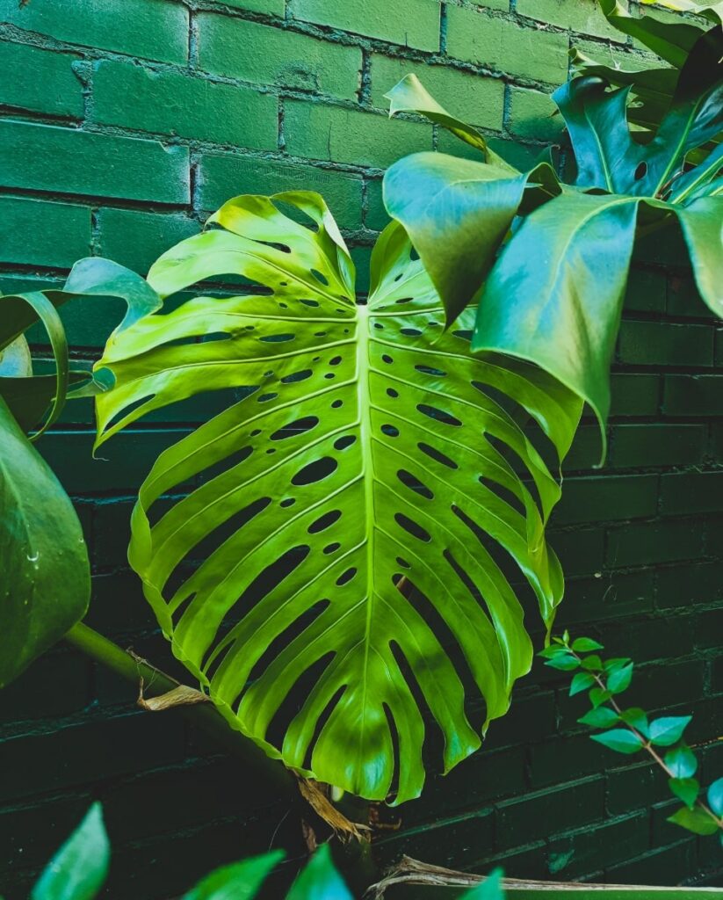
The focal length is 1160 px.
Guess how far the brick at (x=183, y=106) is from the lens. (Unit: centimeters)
The camera is 131.0 centimeters from the brick at (x=183, y=106).
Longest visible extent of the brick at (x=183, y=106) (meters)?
About 0.210 meters.
